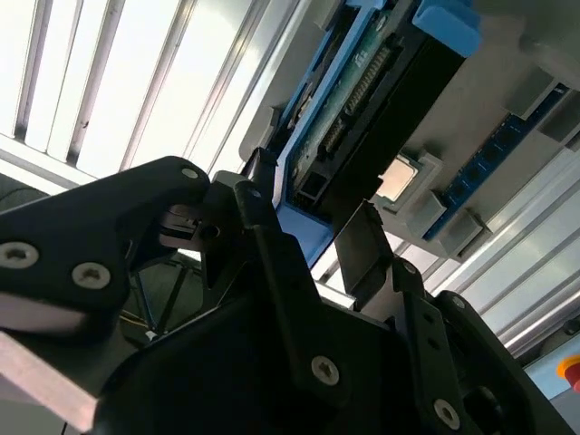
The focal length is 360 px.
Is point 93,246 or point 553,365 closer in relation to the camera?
point 93,246

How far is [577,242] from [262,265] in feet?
1.150

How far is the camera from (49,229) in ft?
0.223

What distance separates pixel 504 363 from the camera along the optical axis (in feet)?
0.307

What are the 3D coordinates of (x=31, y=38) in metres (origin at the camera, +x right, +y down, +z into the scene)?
(-0.174, -0.120, 0.241)

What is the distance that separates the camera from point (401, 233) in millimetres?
304

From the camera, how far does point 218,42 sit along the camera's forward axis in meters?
0.240

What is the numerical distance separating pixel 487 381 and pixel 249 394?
68 mm

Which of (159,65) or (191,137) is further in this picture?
(191,137)

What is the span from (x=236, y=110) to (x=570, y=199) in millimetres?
281

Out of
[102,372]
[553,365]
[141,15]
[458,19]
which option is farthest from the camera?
[553,365]

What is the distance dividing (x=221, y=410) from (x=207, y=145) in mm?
243

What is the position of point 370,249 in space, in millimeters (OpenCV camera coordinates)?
(29, 12, 128)

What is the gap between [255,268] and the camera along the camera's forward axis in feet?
0.281

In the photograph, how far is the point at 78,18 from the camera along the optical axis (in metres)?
0.234

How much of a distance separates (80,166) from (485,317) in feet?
1.331

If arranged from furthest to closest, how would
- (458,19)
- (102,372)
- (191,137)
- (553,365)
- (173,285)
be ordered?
1. (173,285)
2. (553,365)
3. (191,137)
4. (458,19)
5. (102,372)

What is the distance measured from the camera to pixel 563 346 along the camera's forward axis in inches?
13.57

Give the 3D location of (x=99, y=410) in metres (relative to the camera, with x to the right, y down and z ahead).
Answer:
(-0.028, 0.029, 0.053)

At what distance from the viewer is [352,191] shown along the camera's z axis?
120 mm

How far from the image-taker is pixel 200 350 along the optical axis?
0.213 ft

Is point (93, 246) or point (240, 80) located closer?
point (93, 246)

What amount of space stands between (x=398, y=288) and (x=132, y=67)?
0.237m
